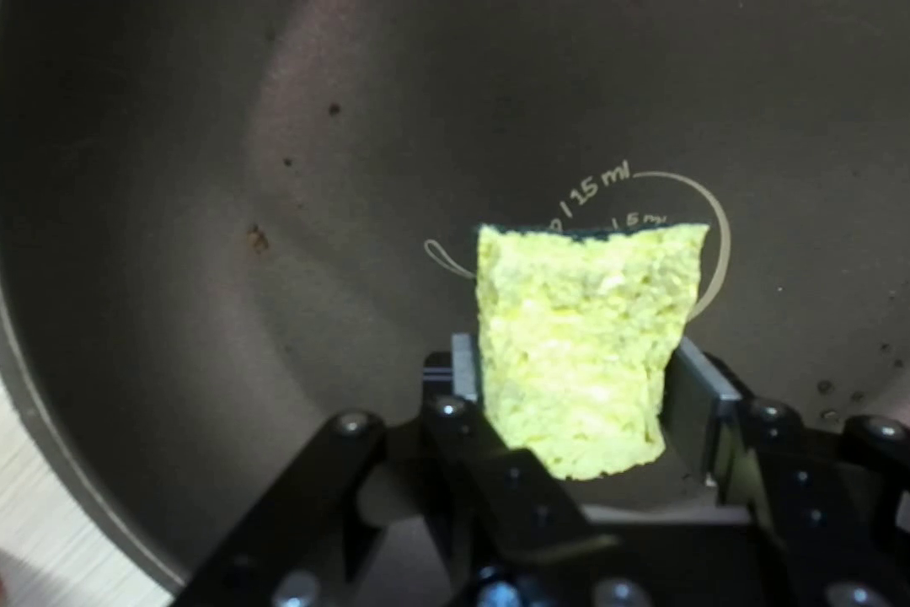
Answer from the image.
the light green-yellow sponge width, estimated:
5 cm.
